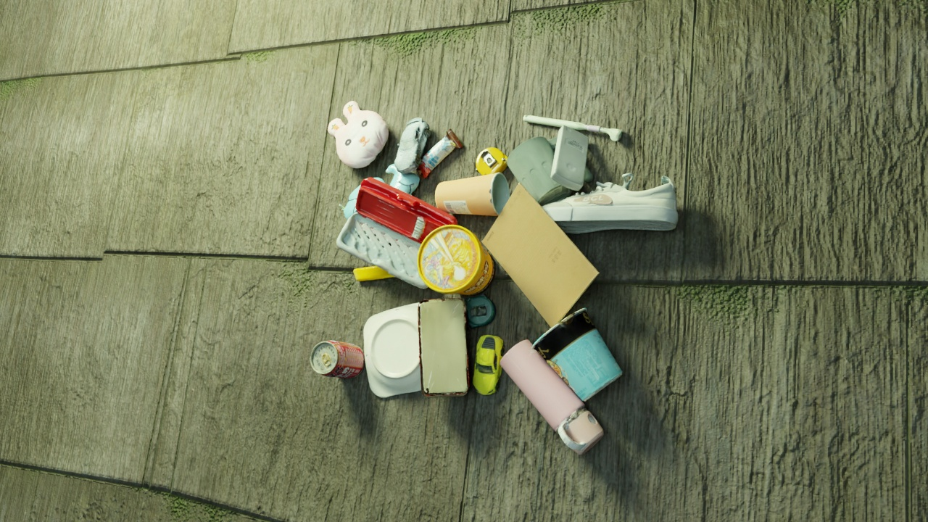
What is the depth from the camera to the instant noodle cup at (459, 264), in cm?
117.5
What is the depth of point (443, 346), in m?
1.122
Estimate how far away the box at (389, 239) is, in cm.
124.7
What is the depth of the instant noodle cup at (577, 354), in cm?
107.0
